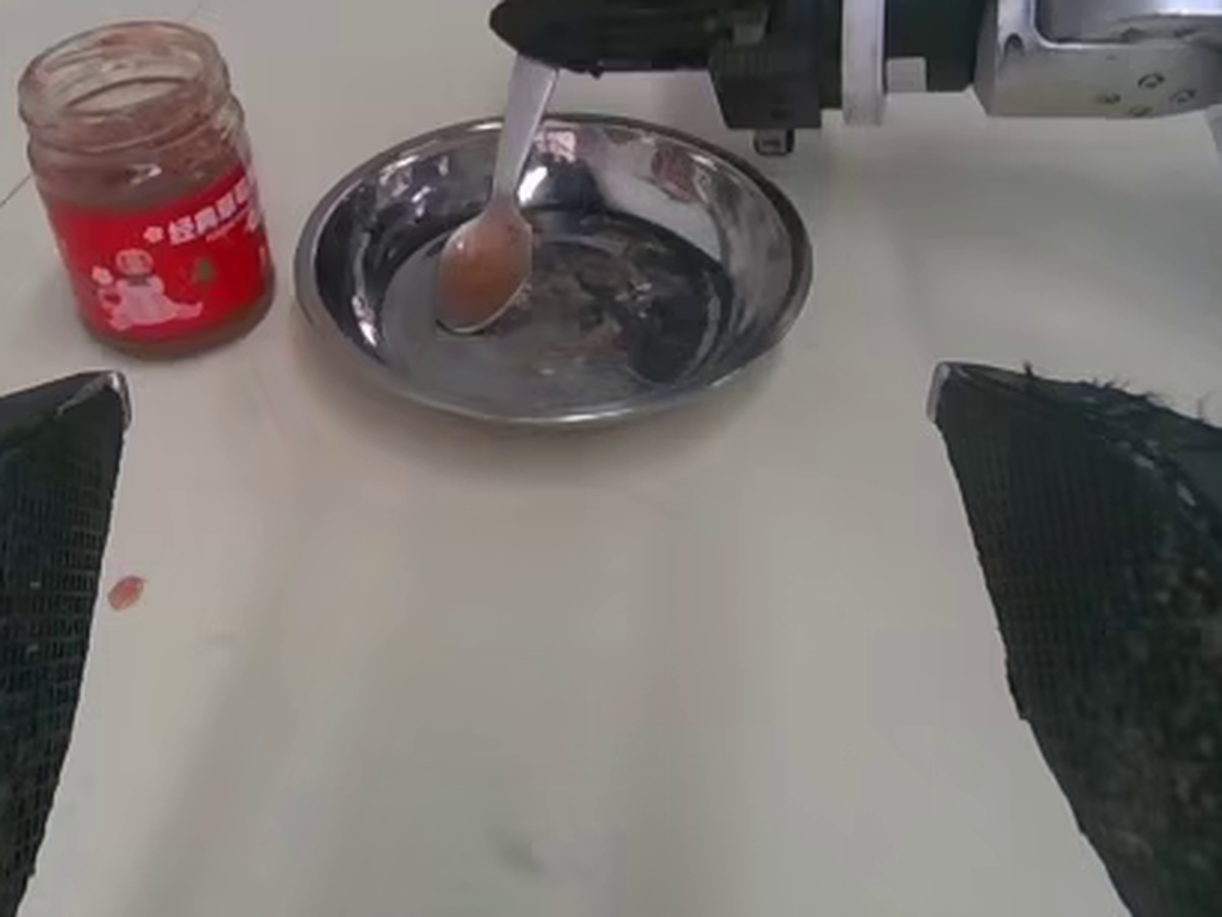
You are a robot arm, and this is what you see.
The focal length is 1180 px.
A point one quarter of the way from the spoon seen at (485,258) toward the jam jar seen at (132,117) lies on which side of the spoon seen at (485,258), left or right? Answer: left
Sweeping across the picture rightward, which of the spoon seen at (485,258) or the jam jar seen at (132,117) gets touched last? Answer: the spoon
